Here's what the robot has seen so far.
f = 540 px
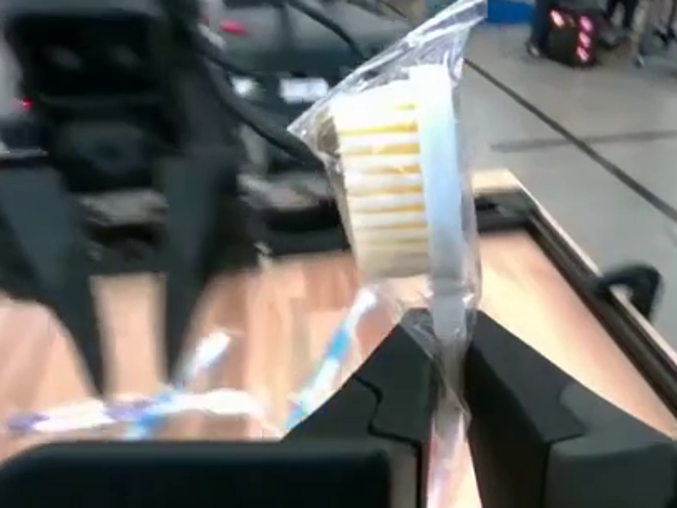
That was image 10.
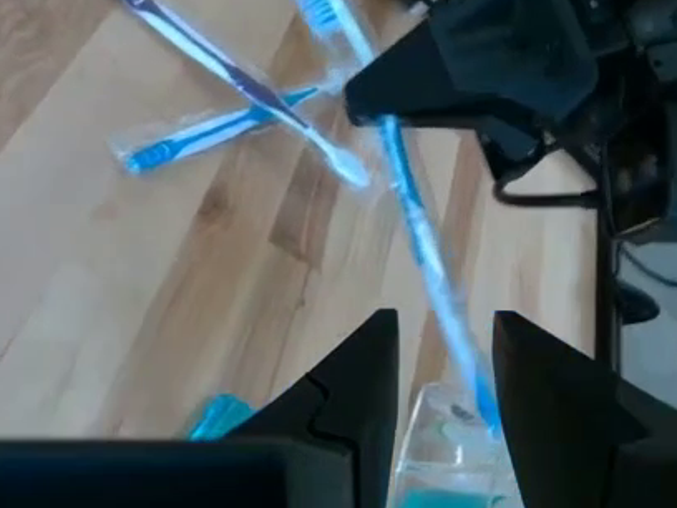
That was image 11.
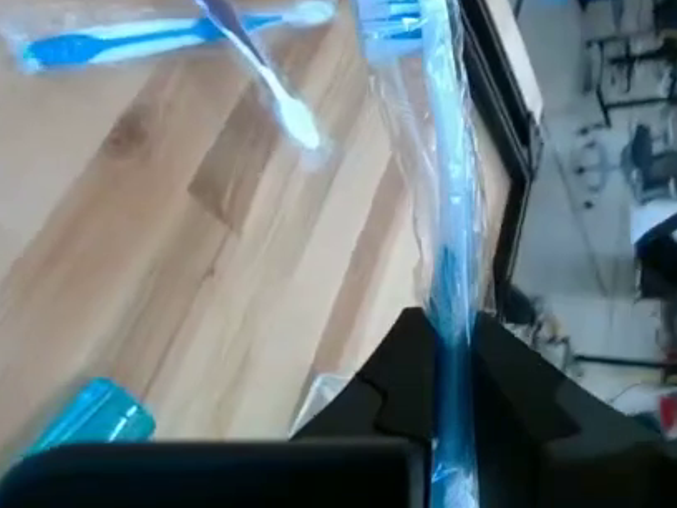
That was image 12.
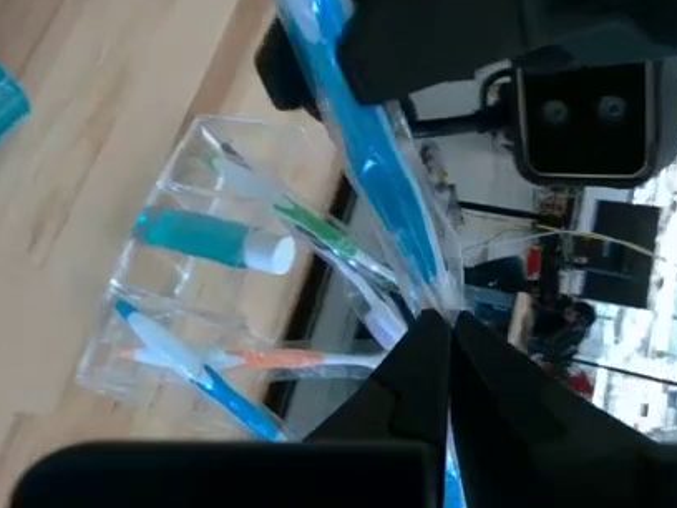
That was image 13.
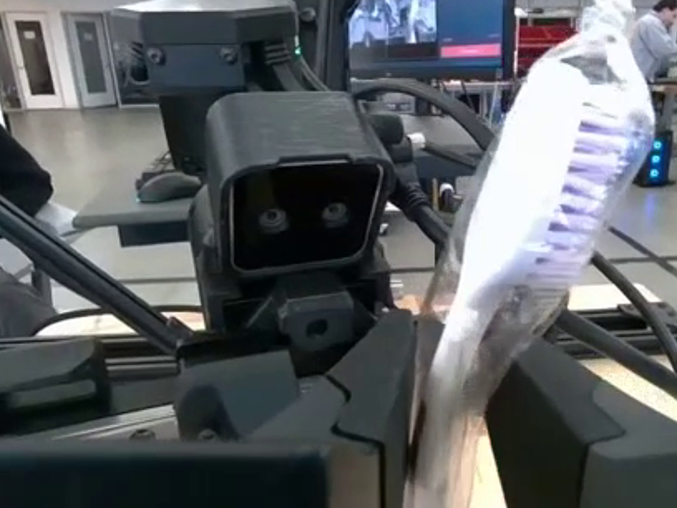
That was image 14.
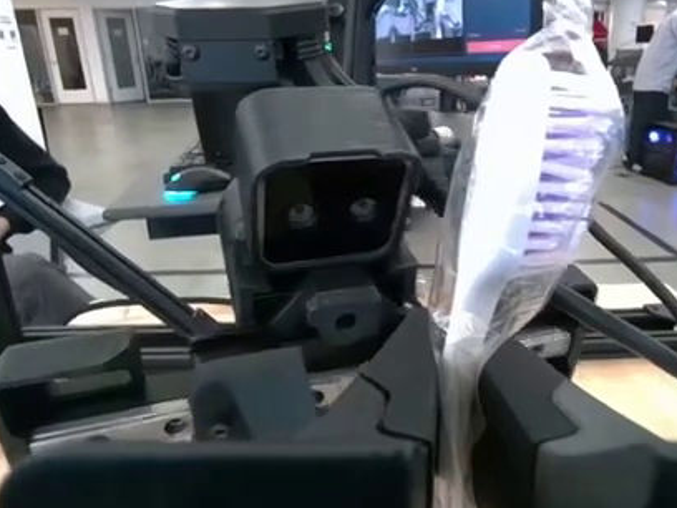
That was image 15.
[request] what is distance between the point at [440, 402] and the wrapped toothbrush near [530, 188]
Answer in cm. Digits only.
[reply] 3.3
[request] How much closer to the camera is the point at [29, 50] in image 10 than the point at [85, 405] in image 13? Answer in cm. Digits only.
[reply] 14.7
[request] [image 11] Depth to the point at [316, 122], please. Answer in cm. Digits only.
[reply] 36.8
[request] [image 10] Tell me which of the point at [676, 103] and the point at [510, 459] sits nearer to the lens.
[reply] point at [510, 459]
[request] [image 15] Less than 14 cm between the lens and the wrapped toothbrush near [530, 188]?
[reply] yes
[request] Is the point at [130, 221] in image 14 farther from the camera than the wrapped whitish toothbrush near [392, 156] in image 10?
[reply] yes
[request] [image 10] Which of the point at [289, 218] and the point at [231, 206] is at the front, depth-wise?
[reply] point at [231, 206]
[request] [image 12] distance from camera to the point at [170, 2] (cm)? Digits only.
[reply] 25.6
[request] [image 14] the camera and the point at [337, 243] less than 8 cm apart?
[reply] no
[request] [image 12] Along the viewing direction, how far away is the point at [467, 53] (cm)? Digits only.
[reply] 50.4
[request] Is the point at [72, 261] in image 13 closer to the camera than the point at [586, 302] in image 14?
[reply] yes
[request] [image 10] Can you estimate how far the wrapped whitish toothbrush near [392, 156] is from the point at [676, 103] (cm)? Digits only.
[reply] 447.8
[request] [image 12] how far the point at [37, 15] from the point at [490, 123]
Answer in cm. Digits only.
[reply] 45.0
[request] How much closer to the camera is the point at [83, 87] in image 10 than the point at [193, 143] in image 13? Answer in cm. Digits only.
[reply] 16.2
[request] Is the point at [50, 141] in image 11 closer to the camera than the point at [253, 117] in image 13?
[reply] yes
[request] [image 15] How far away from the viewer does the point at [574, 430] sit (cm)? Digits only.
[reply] 5.8
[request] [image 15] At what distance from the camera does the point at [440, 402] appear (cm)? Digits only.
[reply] 7.3
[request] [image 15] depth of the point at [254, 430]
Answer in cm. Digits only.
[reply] 13.6
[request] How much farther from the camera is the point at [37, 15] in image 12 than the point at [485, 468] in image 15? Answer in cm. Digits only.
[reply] 13.6
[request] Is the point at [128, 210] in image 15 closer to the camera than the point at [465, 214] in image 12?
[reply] no
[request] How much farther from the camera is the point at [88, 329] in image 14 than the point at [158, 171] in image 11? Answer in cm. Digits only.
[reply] 34.6
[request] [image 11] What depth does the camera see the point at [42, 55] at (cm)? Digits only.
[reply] 27.2
